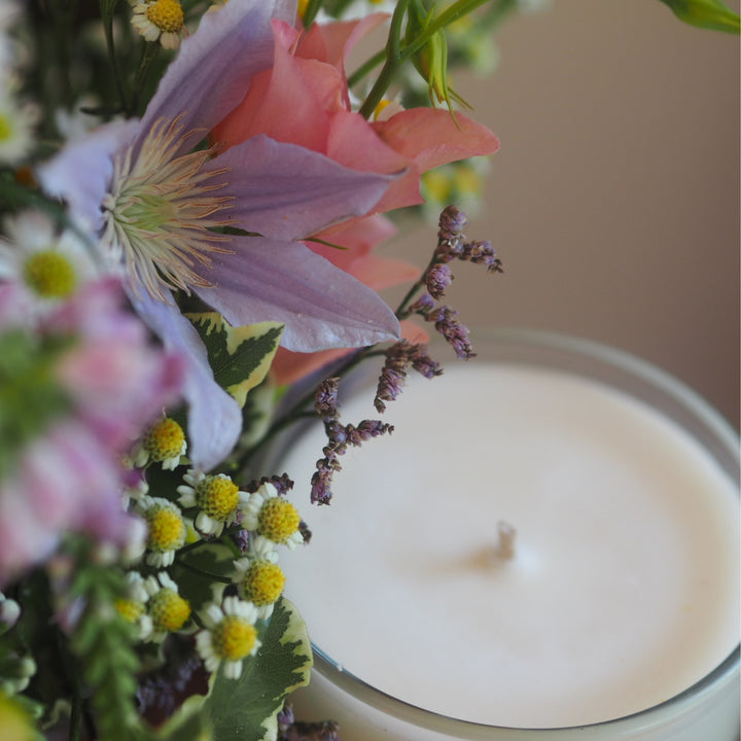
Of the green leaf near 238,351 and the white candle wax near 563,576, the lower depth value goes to the green leaf.
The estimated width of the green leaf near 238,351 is 1.5 centimetres.
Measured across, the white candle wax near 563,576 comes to 8.2 centimetres.
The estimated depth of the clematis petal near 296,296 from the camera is 23.3 centimetres.
